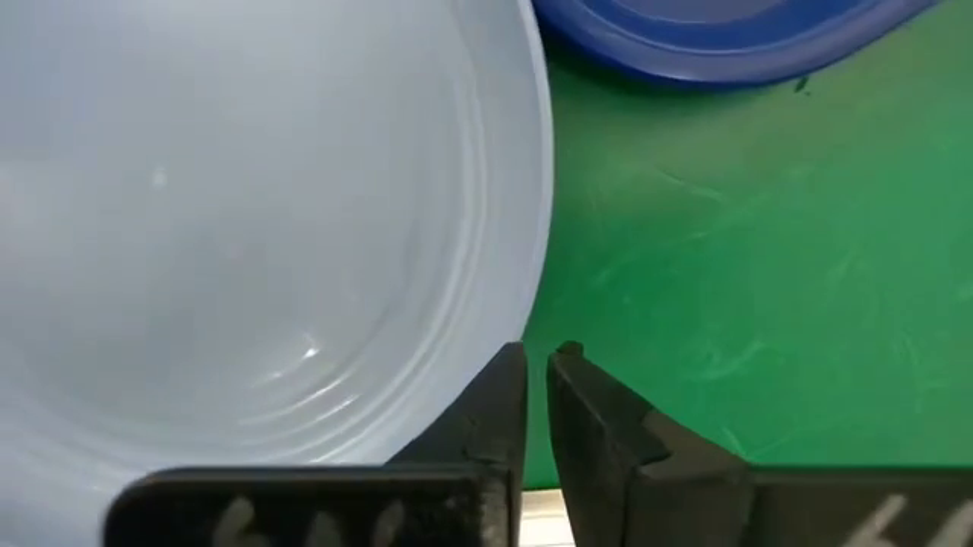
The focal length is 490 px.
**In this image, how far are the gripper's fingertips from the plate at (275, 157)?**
11.0 centimetres.

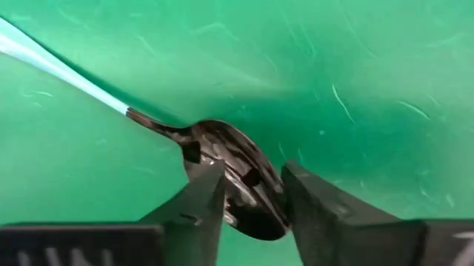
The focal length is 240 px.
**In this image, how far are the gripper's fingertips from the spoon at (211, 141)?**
2.6 centimetres.

